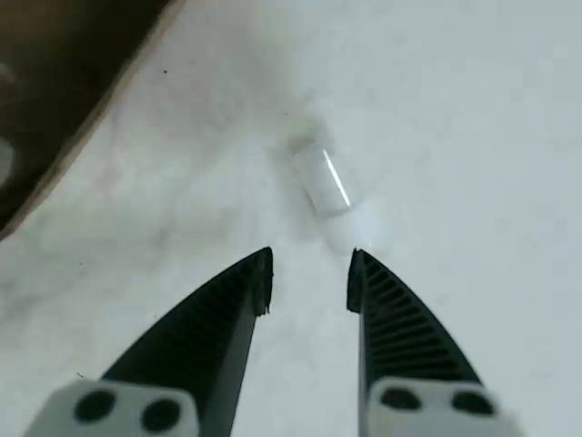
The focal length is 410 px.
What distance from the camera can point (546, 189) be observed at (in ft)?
0.68

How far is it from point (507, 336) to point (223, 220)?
167mm

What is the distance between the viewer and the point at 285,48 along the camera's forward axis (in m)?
0.16

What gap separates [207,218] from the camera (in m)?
0.17

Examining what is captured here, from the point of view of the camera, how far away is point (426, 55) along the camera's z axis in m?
0.18

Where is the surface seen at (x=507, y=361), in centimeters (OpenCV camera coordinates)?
(11.6, 8.0, 22.9)

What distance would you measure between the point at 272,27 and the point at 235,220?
79mm

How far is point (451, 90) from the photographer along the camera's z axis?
0.598 ft

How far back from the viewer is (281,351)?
197mm

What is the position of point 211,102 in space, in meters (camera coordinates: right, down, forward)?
(-0.035, -0.046, 0.162)

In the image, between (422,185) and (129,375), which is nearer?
(129,375)

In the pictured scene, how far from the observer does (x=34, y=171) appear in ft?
0.49

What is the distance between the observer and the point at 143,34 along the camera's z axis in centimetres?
14.7

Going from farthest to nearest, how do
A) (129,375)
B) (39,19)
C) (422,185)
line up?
(422,185) → (39,19) → (129,375)

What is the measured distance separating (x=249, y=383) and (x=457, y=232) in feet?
0.41

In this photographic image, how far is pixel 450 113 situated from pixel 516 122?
0.04 meters

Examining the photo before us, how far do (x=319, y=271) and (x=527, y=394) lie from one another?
0.15 m

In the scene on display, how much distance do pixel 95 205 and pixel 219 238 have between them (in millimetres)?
50

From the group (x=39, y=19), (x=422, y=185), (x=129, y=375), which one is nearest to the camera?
(x=129, y=375)

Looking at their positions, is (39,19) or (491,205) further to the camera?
(491,205)

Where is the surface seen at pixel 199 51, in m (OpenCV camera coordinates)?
(-0.038, -0.064, 0.156)

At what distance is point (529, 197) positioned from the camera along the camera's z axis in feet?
0.67

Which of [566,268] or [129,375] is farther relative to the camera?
[566,268]
